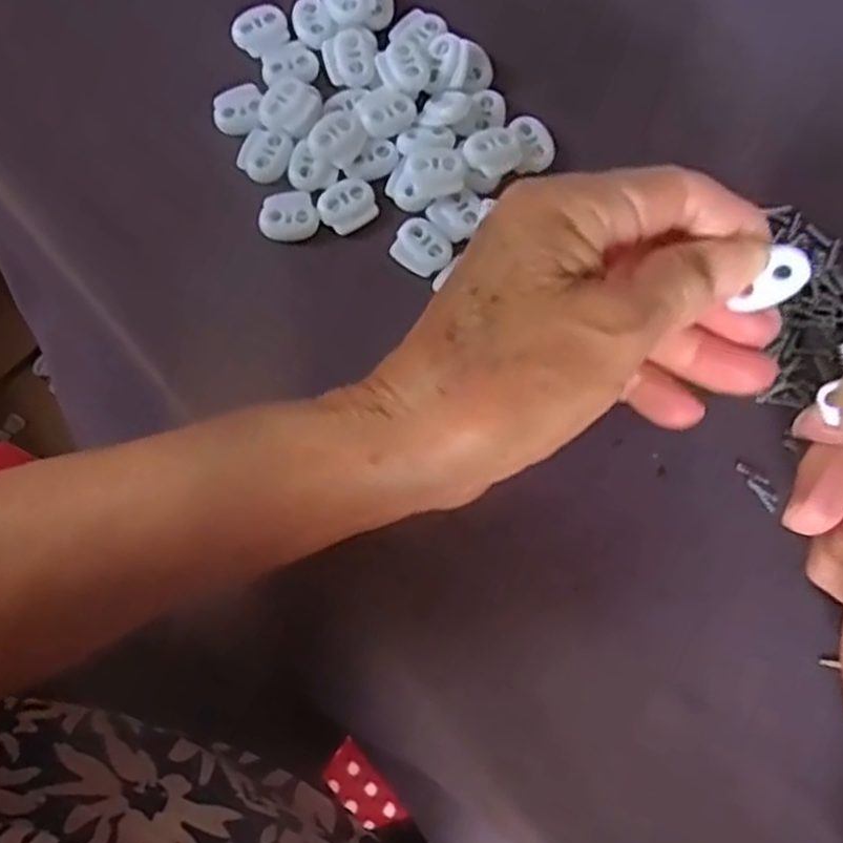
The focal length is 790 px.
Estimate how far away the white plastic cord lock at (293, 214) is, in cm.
30.3
